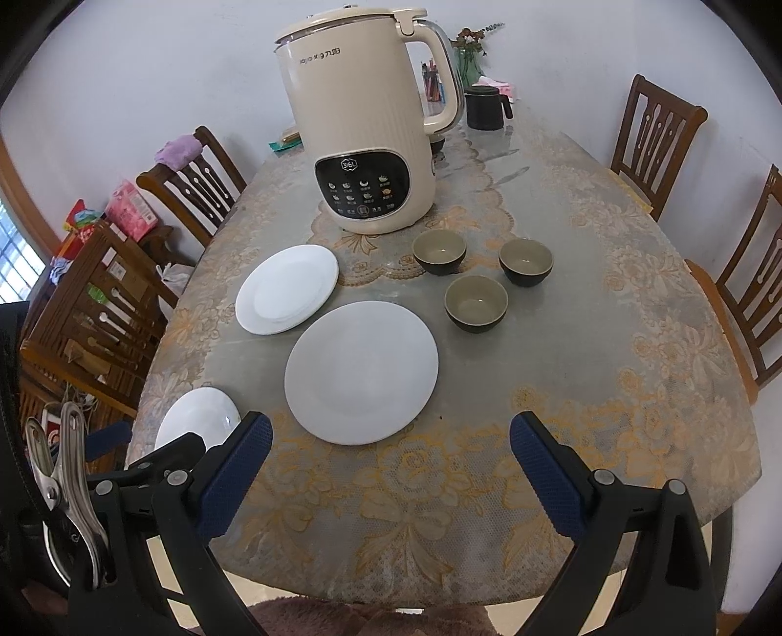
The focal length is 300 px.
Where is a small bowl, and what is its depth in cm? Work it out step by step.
Position in the image: (476, 301)
Opposite edges: (445, 304), (508, 304)
Span in the image = 508 - 445 = 63 px
Physical span: about 6.0 cm
Depth = focal length * physical span / span in the image = 300 * 6.0 / 63 = 28.6 cm
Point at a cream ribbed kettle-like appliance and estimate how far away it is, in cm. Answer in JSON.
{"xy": [359, 84], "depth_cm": 23.4}
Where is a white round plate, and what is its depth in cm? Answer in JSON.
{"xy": [205, 411], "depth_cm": 28.5}
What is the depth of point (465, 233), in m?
0.371
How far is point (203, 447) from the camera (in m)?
0.138
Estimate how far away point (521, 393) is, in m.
0.241
